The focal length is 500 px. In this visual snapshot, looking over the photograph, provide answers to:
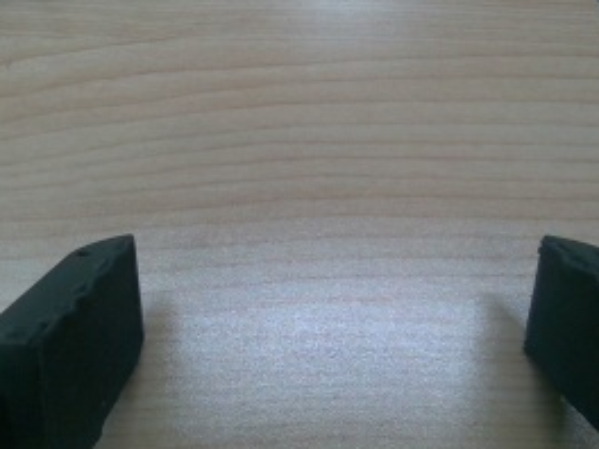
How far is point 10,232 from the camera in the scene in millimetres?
116

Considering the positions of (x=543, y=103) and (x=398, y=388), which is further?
(x=543, y=103)

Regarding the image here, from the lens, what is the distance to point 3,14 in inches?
6.02

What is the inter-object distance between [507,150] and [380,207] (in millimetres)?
40

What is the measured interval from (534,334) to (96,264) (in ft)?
0.274

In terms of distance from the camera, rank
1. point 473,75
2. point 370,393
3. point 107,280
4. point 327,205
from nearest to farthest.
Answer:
point 107,280 → point 370,393 → point 327,205 → point 473,75

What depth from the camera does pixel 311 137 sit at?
13.2 centimetres

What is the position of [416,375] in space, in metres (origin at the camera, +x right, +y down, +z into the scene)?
(0.025, 0.032, 0.103)

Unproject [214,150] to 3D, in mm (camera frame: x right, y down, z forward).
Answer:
(-22, -19, 129)

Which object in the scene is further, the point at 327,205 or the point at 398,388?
the point at 327,205

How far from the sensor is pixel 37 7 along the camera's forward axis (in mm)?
154

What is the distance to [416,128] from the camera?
0.443ft

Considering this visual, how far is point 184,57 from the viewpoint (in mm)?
145

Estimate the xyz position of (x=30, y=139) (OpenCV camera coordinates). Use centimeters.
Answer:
(-7.1, -2.3, 13.0)

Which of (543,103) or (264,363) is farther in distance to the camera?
(543,103)

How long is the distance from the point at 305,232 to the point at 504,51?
8.7 centimetres

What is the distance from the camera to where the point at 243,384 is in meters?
0.101

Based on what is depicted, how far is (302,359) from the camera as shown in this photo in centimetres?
10.4

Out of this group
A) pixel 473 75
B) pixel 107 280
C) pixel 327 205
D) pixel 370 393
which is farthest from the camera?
pixel 473 75

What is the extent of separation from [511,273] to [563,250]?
0.035 m

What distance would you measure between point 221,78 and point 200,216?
0.045 metres

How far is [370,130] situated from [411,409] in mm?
72

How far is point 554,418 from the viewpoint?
100 mm
